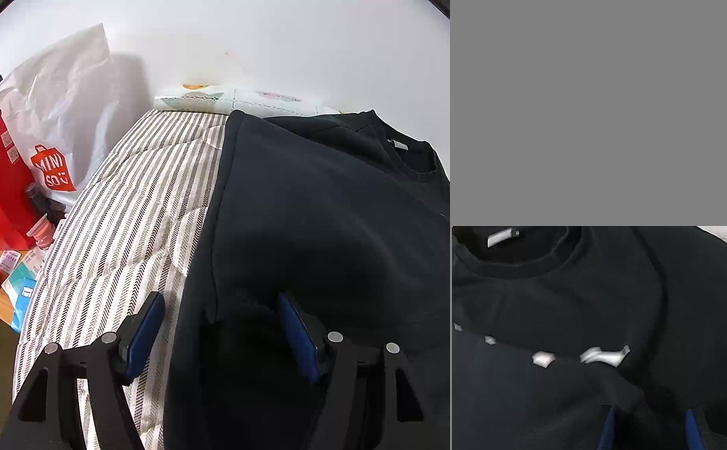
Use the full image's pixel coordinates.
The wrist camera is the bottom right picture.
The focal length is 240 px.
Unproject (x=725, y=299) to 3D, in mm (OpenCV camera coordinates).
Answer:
(108, -33, 175)

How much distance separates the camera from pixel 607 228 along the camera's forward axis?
0.686 ft

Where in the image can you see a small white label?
(503, 238)

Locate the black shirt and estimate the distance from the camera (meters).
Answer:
[685, 326], 0.171 meters

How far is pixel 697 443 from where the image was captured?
3.33 inches

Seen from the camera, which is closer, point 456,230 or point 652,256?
point 652,256

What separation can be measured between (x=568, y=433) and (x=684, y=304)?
0.131 m

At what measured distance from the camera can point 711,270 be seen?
0.602ft

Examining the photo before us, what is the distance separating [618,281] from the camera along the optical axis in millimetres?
202

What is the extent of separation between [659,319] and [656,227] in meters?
0.087

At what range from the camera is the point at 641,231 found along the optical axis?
201 mm

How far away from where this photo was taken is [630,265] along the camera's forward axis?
0.202 m

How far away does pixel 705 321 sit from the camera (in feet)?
0.558

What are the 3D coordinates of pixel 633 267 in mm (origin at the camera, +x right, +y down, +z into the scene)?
(35, -60, 200)

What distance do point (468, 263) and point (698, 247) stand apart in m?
0.240

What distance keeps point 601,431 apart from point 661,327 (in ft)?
0.331

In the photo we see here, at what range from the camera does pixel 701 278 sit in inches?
7.33

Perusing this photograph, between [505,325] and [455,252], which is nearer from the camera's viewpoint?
[505,325]

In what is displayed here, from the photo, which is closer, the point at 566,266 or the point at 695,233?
the point at 695,233
